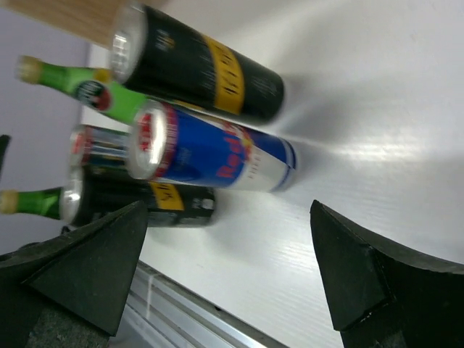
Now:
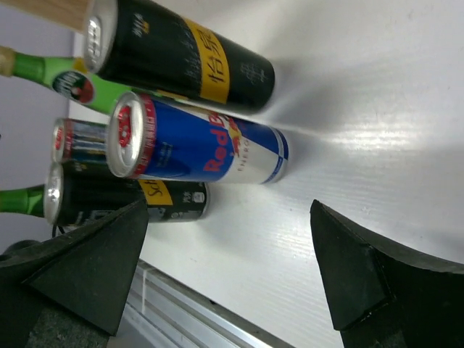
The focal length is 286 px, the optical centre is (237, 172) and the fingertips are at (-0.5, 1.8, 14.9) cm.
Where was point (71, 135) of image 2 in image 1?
[90, 141]
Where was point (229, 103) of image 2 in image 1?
[241, 114]
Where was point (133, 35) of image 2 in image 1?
[156, 49]
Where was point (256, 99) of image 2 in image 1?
[266, 111]
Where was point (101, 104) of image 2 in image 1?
[119, 111]
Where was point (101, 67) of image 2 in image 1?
[128, 78]
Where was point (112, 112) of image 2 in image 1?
[133, 119]
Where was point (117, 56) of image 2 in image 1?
[143, 68]
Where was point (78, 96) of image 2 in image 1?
[97, 104]
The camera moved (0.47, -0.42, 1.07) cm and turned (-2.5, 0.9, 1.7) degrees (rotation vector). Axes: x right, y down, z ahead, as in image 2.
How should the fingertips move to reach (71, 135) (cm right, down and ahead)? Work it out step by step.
Same point in image 1: (90, 141)
Lens distortion: small, but the parallax is too slight for a reliable depth
Depth by eye ≈ 27.5 cm
Right of the camera ≈ -16.2 cm
Down from the camera ≈ -3.6 cm
Offset = (right, down, depth) - fingertips = (-16.2, -3.6, 27.5) - (-0.5, 1.8, 14.9) = (-15.7, -5.4, 12.6) cm
Would closing now pinch that exact spot? no
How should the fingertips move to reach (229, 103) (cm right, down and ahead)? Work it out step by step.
Same point in image 1: (241, 114)
Lens distortion: small
Corrected for the turn = (241, 114) rotated by (2.5, -0.9, -1.7) degrees = (235, 101)
Parallax in x = 235 - 229 = 6 px, too small to triangulate
Depth by eye ≈ 23.5 cm
Right of the camera = (x - centre x) × depth / focal length = (229 - 237) × 23.5 / 286 = -0.7 cm
Down from the camera = (y - centre y) × depth / focal length = (103 - 172) × 23.5 / 286 = -5.7 cm
Offset = (right, down, depth) - fingertips = (-0.7, -5.7, 23.5) - (-0.5, 1.8, 14.9) = (-0.2, -7.5, 8.6) cm
Would closing now pinch that exact spot? no
